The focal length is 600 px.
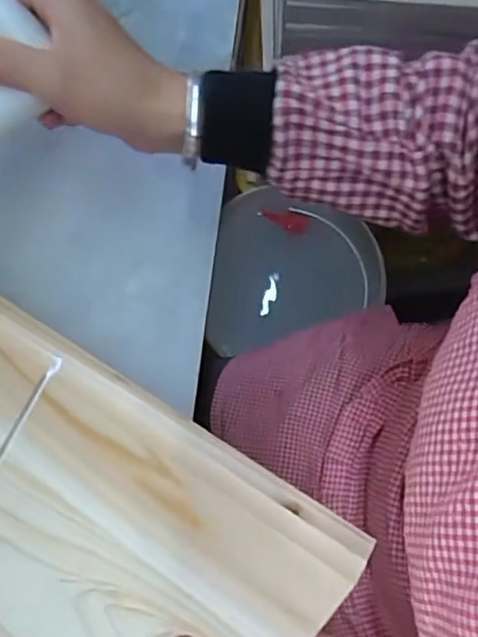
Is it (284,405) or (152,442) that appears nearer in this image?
(152,442)

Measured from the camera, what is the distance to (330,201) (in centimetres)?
37.1

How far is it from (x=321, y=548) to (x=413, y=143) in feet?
0.747

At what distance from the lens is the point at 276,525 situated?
1.047 feet

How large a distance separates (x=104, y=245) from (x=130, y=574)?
0.227m

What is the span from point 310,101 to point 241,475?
8.26 inches

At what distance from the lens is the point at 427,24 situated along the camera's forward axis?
497 millimetres

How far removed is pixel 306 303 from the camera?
797mm

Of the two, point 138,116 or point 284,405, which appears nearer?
point 138,116

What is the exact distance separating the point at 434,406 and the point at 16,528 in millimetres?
254

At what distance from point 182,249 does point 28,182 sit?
0.118 meters

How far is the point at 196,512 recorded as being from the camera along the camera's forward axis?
0.326 meters

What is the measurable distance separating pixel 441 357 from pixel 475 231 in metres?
0.139

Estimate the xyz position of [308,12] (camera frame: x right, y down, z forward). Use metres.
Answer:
(0.060, -0.256, 0.494)

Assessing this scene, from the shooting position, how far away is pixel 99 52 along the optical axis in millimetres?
316

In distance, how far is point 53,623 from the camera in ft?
1.186

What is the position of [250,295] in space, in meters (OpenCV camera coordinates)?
(0.018, -0.031, 0.790)

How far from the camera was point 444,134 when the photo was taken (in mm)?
329

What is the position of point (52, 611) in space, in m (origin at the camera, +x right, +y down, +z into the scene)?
(-0.109, 0.172, 0.360)

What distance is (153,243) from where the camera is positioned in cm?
45.0
